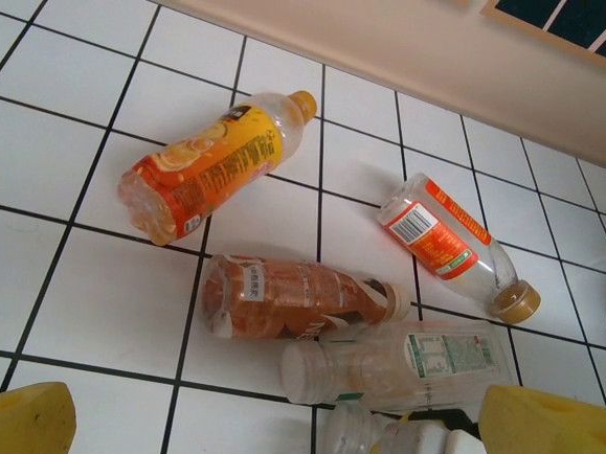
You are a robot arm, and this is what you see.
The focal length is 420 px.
how long is the thing, the red label @ x=451, y=243
Reply in plain English.

The estimated length of the red label @ x=451, y=243 is 73 mm.

When you look at this picture and think about how far things are from the camera, which would you say is nearer, the red label @ x=451, y=243 or the orange-juice bottle @ x=210, y=167? Reply in plain English.

For the red label @ x=451, y=243 versus the orange-juice bottle @ x=210, y=167, closer to the camera is the orange-juice bottle.

